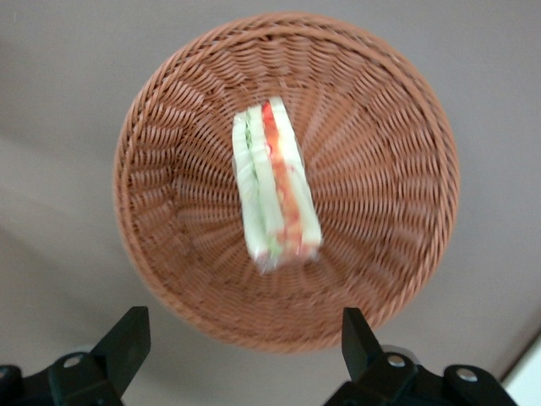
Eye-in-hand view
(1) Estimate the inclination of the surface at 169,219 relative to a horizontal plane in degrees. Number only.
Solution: 58
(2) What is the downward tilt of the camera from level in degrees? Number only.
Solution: 76
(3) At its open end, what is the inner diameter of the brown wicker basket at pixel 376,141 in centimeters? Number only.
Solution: 27.4
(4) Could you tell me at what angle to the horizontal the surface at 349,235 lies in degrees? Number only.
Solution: 7
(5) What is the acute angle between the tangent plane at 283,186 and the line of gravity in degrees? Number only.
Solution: 40
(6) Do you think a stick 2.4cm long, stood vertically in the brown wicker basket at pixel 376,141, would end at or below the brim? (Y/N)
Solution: Y
